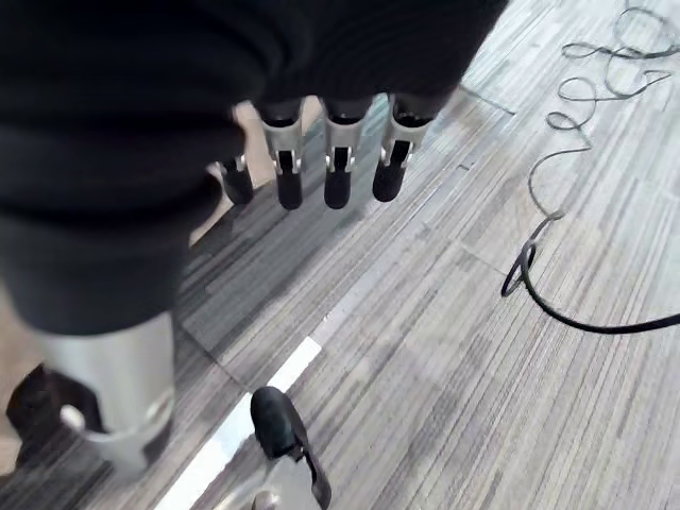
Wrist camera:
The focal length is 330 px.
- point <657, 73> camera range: 40.8 in
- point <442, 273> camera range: 27.5 in
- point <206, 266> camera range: 27.1 in
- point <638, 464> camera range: 22.2 in
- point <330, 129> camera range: 6.3 in
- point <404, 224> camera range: 29.5 in
